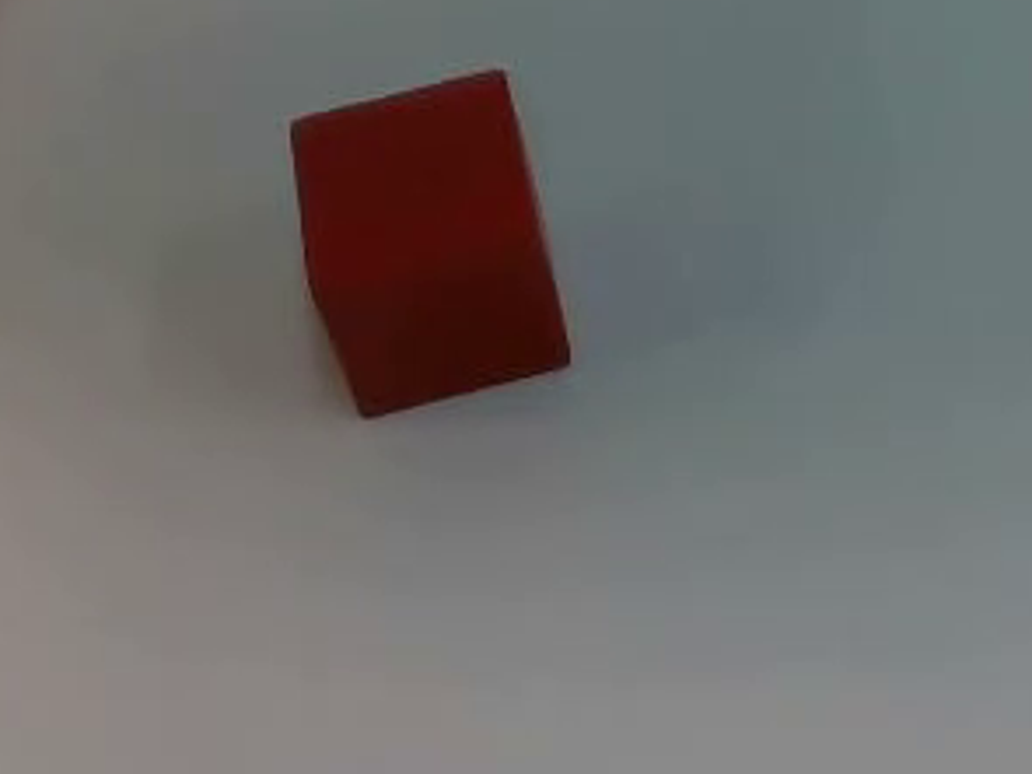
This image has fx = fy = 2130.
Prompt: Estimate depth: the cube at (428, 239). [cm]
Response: 44.5

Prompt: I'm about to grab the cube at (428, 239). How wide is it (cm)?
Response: 4.9

